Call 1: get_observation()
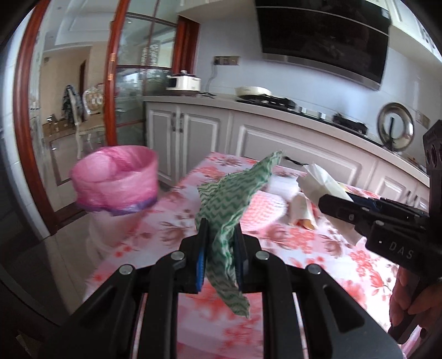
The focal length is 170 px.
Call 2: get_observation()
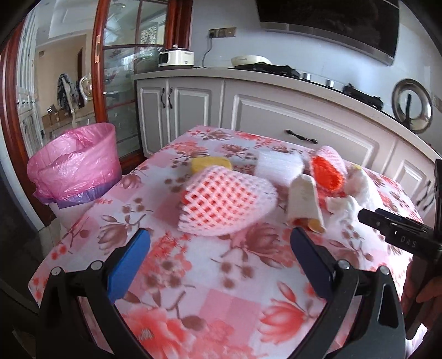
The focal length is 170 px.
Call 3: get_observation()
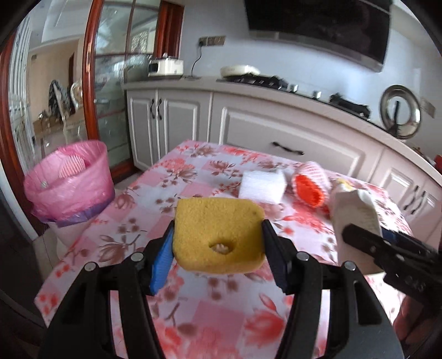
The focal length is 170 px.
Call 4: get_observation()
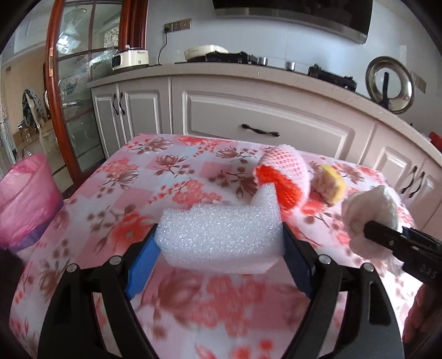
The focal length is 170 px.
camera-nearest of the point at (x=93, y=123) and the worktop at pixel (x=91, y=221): The worktop at pixel (x=91, y=221)
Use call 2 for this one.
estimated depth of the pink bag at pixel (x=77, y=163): 20.2 centimetres
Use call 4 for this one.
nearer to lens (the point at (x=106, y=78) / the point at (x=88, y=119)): The point at (x=106, y=78)
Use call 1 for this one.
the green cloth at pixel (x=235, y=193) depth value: 11.9 centimetres
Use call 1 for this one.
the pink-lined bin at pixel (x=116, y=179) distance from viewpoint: 28.5 centimetres
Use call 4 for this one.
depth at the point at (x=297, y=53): 70.6 centimetres
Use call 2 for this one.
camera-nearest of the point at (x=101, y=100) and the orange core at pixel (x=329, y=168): The orange core at pixel (x=329, y=168)
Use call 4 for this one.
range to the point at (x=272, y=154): 25.3 centimetres
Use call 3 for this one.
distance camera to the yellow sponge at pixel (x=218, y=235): 10.4 centimetres
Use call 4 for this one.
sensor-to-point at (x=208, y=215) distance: 11.0 centimetres
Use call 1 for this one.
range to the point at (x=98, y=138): 248.1 centimetres
